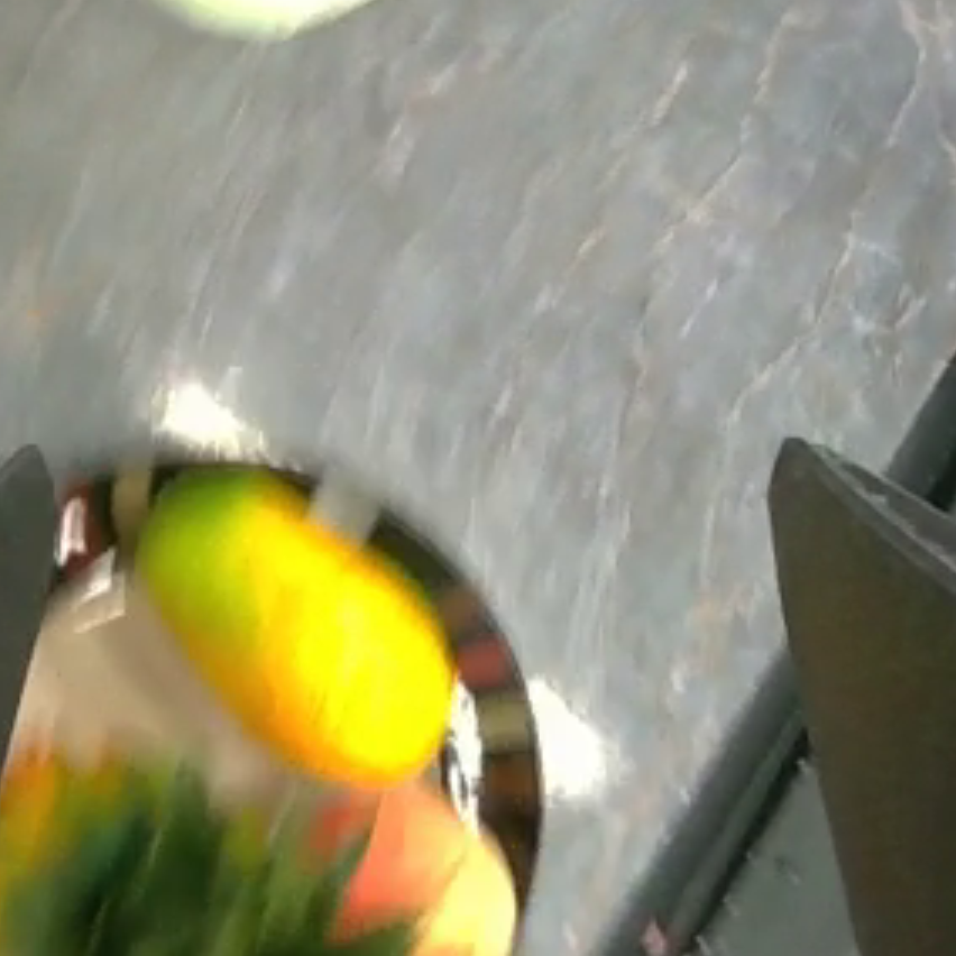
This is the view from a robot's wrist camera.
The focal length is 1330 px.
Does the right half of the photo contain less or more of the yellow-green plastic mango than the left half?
less
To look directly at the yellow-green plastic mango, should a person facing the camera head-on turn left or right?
right
